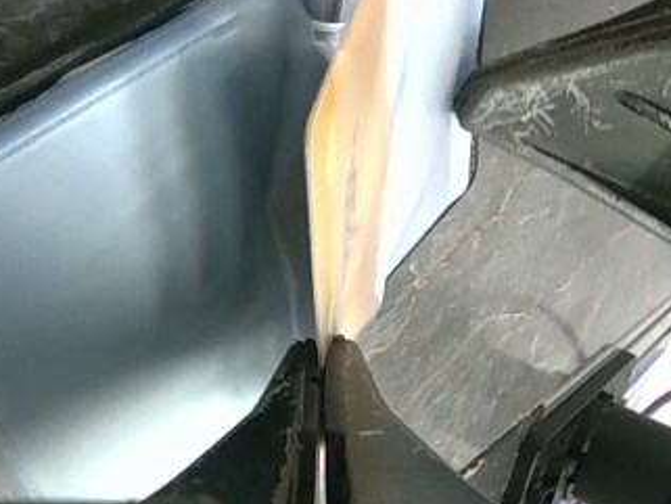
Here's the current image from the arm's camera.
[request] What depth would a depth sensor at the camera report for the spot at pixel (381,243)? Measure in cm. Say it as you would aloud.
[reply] Eighteen centimetres.
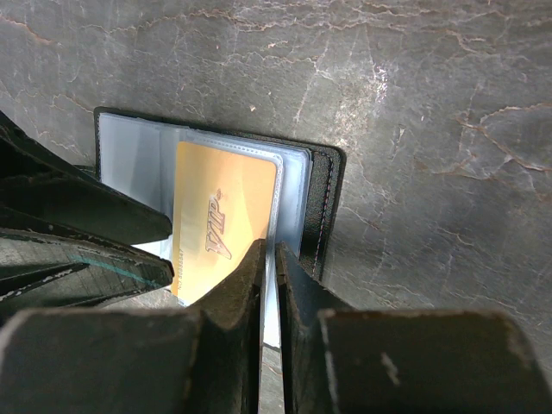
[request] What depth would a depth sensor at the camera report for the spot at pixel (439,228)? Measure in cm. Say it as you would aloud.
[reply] Twelve centimetres.
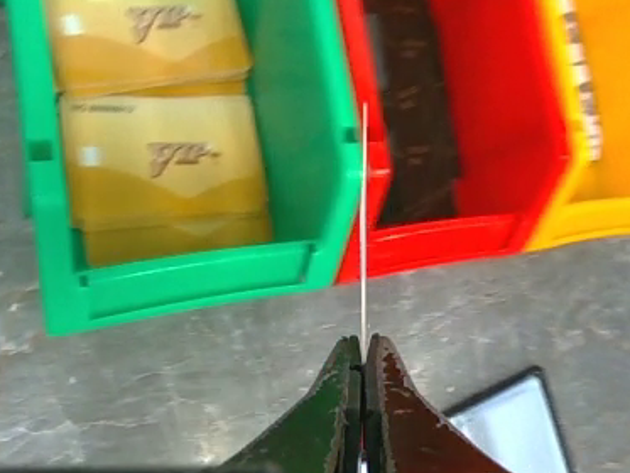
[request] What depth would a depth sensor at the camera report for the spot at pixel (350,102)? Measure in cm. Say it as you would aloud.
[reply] Twenty-seven centimetres.
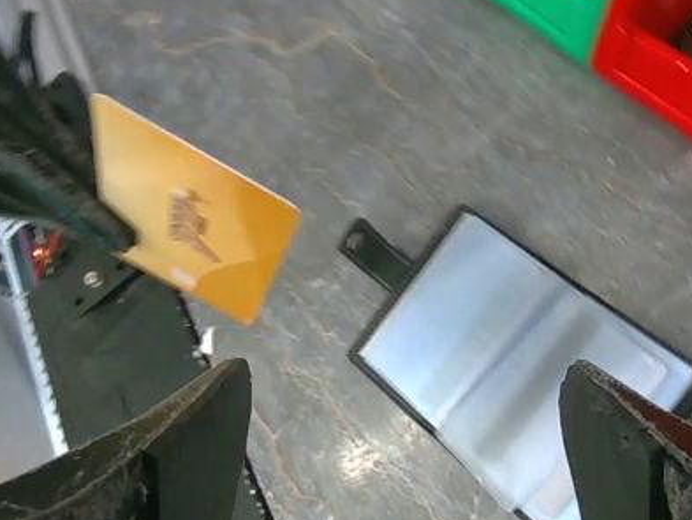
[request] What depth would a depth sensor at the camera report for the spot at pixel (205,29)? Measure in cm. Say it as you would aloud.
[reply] Fifty-one centimetres.
